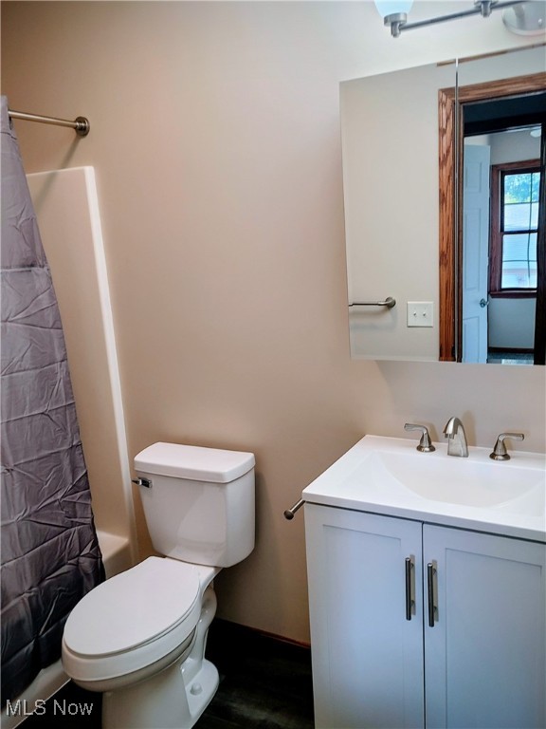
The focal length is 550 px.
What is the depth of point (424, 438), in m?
1.61
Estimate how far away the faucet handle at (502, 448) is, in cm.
151.6
